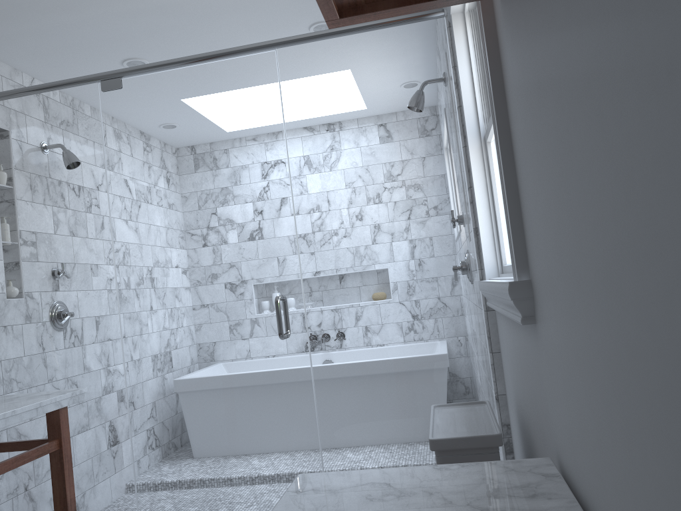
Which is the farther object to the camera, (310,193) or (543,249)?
(310,193)

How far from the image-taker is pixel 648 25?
473 millimetres

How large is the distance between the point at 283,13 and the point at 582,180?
2.52m

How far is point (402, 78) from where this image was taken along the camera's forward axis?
23.4ft

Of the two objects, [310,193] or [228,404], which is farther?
[310,193]

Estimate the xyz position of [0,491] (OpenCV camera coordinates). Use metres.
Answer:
(-2.71, 1.88, 4.72)

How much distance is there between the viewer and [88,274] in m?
5.75

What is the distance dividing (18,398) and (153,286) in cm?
393

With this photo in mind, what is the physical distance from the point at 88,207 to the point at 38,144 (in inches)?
35.8

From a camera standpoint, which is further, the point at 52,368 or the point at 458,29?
the point at 52,368

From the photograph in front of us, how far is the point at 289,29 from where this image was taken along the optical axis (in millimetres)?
3102

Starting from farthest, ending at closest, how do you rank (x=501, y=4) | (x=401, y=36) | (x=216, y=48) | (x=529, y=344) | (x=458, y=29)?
1. (x=401, y=36)
2. (x=216, y=48)
3. (x=458, y=29)
4. (x=529, y=344)
5. (x=501, y=4)

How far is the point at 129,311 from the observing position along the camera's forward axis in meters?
5.84

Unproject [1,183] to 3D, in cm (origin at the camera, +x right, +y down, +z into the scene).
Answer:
(-340, -72, 592)

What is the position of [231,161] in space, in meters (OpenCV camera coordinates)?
(-1.36, -1.18, 7.37)

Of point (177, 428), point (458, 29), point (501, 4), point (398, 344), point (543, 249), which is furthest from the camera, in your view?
point (398, 344)

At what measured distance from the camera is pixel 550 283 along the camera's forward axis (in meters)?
1.04

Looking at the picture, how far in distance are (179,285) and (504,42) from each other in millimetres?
5827

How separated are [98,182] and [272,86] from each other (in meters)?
2.54

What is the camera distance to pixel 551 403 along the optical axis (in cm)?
120

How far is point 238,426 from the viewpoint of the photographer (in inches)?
210

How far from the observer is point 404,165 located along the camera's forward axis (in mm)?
7269

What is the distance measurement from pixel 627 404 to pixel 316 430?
4.83m
